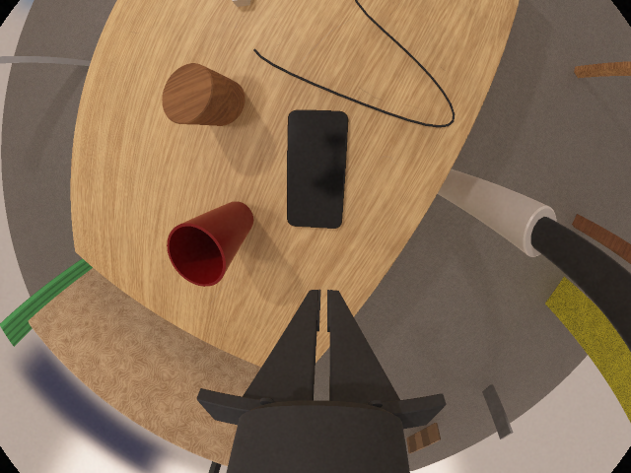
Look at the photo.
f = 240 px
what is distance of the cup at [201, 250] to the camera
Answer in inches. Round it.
From the lens, the cup at [201, 250] is about 10in away.
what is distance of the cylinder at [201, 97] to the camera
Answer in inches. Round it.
From the lens, the cylinder at [201, 97] is about 7in away.
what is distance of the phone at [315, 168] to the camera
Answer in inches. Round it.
From the lens, the phone at [315, 168] is about 11in away.
